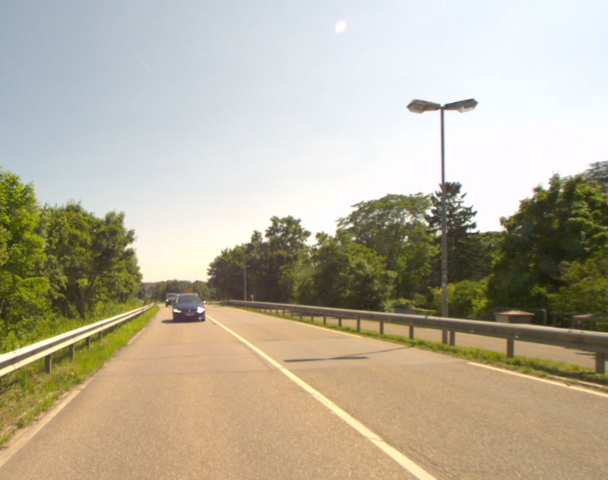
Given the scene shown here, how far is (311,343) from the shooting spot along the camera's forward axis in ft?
51.8

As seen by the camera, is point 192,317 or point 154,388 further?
point 192,317

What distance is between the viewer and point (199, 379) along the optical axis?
912 centimetres

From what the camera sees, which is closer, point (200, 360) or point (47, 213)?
point (200, 360)

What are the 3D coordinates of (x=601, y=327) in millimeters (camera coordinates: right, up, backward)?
(9055, -2945, -17542)

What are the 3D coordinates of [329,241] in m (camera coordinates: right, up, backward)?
(1.56, -0.17, -38.97)

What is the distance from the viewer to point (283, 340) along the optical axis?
16.8m

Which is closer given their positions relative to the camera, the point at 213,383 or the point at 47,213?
the point at 213,383

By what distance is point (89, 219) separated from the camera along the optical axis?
100.0 feet

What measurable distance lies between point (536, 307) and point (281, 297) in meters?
38.7

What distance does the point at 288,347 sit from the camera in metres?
14.9

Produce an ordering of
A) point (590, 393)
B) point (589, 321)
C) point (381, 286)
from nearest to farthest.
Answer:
point (590, 393) → point (589, 321) → point (381, 286)

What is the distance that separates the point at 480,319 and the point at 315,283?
15.5 metres

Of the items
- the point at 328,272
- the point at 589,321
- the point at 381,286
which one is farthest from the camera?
the point at 328,272

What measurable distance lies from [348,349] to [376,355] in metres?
1.44

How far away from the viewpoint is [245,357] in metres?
12.5

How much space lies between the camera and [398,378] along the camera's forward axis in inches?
380

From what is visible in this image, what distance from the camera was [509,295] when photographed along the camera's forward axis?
23535 millimetres

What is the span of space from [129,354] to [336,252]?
25978 mm

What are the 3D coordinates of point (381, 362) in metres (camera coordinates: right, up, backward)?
(1.73, -2.96, -11.78)

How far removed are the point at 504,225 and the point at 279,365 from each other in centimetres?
1770

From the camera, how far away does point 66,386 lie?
22.4ft

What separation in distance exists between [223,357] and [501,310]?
1638 centimetres
